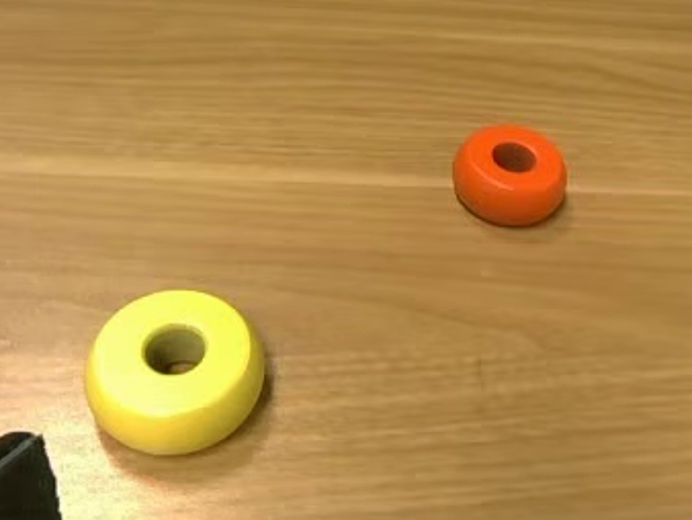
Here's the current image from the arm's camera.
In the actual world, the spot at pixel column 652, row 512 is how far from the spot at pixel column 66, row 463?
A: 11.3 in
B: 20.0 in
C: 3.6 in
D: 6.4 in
D
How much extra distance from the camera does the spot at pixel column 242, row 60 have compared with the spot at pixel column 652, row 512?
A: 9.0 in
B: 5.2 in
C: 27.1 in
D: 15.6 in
B
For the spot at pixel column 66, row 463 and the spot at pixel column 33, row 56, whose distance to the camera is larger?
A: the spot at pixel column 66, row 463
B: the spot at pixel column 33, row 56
B
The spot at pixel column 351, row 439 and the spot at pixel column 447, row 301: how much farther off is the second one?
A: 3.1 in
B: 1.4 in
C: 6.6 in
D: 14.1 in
B
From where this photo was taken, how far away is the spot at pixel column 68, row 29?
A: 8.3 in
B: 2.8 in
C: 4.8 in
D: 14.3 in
D
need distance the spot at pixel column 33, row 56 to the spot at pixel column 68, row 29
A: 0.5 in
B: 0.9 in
B
